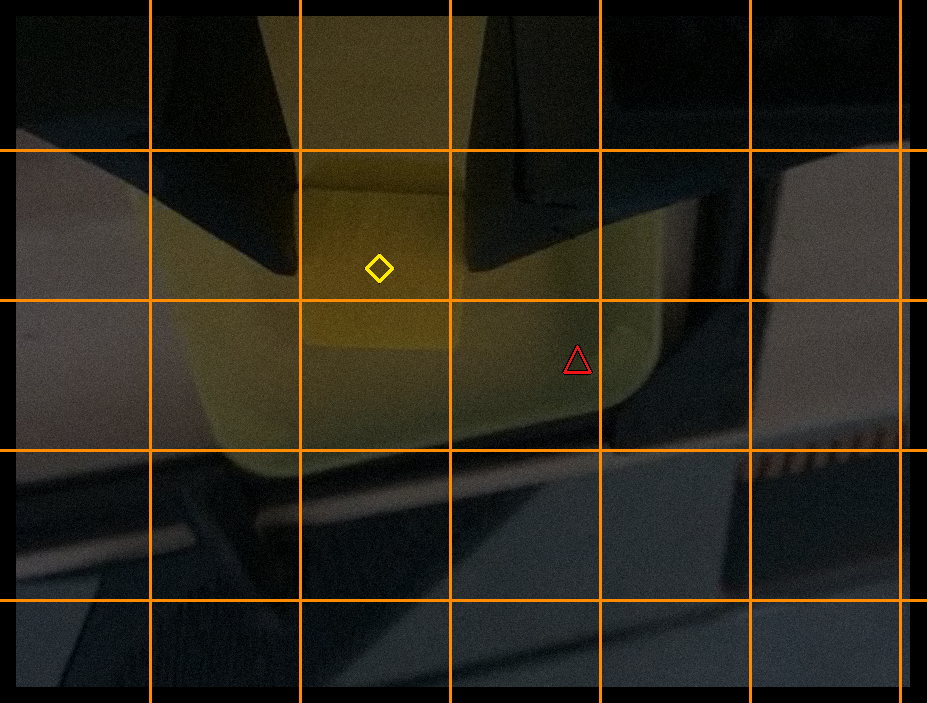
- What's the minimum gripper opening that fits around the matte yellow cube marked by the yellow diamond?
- 2.9 centimetres
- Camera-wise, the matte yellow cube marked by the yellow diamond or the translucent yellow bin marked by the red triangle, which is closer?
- The matte yellow cube
